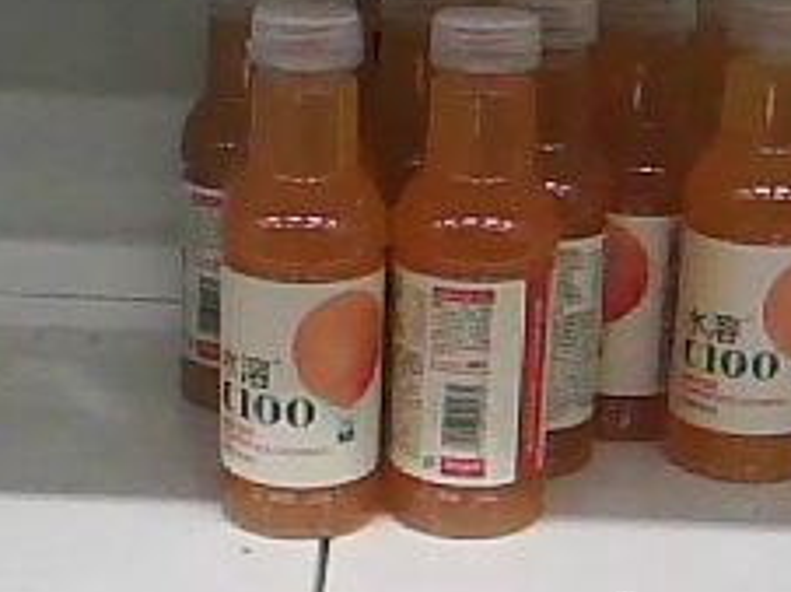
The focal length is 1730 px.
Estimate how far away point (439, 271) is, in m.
0.630
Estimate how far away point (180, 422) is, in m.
0.766
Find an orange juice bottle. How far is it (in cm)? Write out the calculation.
Position in the image: (761, 183)
Opposite edges: (737, 477), (783, 3)
Apparent span = √((783 − 737)² + (477 − 3)²) = 476 px
True span ≈ 19.2 cm
Distance from the camera = focal length × true span / apparent span = 1730 × 19.2 / 476 = 69.8 cm
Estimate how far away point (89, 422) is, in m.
0.763
